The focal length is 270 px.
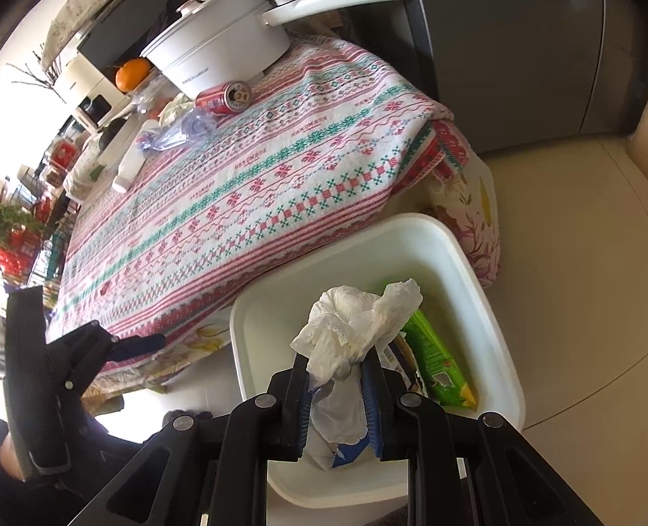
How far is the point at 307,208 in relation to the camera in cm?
20.4

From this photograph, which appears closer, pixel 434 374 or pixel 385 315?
pixel 385 315

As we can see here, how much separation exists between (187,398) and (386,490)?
0.586 metres

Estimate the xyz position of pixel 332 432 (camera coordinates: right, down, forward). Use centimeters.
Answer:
(0.3, 7.3, 10.1)

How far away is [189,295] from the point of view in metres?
0.230

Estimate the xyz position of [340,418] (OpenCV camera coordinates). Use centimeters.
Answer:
(0.6, 6.5, 10.0)

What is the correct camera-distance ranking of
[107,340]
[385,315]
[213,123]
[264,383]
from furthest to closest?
[213,123] > [264,383] > [107,340] > [385,315]

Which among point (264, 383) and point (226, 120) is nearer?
point (264, 383)

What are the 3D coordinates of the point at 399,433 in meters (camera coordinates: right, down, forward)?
(0.021, 0.047, 0.063)

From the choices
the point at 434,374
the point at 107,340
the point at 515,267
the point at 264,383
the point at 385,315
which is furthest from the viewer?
the point at 515,267

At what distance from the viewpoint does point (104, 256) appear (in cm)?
36.1

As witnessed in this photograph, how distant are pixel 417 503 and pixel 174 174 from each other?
0.431 m

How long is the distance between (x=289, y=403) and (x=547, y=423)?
49.0 cm

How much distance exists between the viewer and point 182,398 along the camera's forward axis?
560 mm

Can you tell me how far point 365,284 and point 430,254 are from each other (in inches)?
3.45

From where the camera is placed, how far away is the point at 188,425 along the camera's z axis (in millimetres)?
62

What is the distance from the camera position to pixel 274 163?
24.8cm

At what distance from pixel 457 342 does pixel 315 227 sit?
214 mm

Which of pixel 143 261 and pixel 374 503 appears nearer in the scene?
pixel 143 261

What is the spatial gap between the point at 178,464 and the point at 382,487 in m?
0.183

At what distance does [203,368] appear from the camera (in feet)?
1.873

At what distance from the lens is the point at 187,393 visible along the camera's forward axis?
1.840 ft

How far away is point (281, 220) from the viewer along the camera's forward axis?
208 mm
